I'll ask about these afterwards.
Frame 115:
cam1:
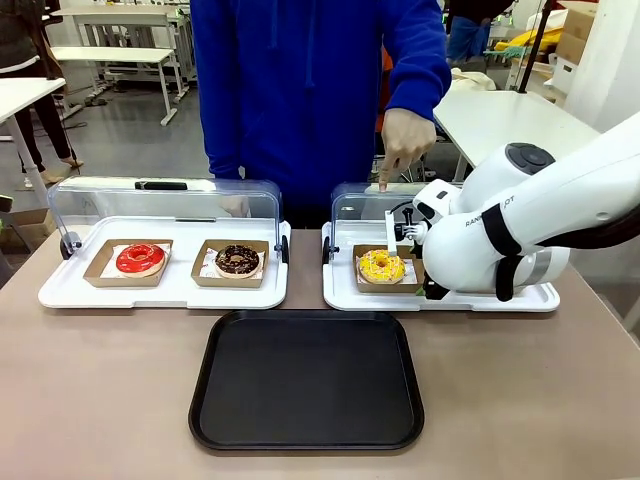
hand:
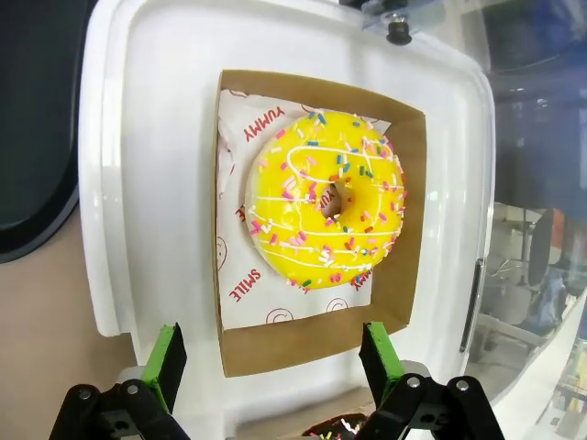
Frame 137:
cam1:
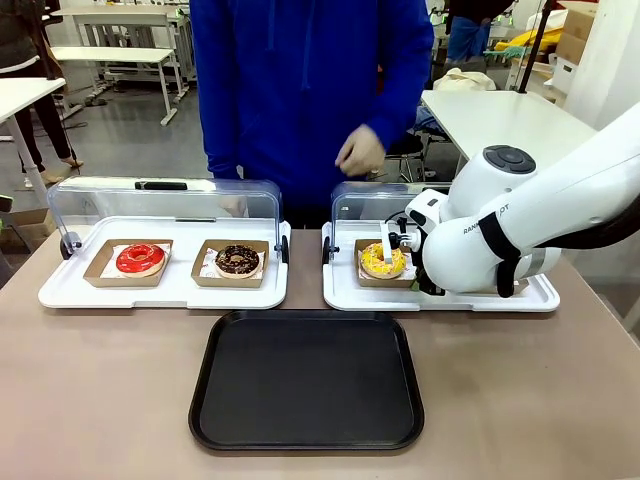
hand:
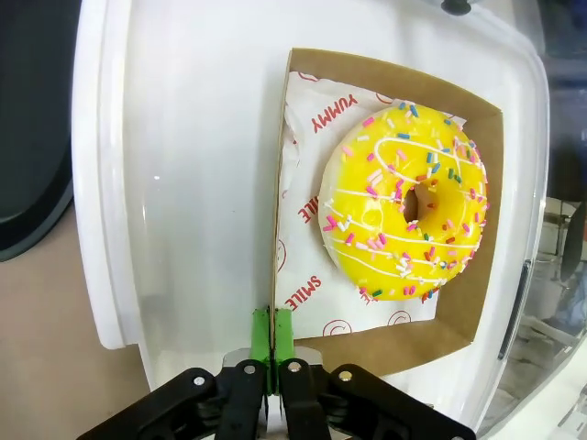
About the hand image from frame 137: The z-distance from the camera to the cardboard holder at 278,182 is 5.3 inches.
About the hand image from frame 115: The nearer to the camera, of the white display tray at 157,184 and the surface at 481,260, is the white display tray at 157,184.
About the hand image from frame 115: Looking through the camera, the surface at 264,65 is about 6.5 inches away.
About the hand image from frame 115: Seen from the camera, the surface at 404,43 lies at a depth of 6.3 inches.
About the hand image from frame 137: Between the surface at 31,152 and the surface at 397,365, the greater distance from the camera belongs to the surface at 397,365.
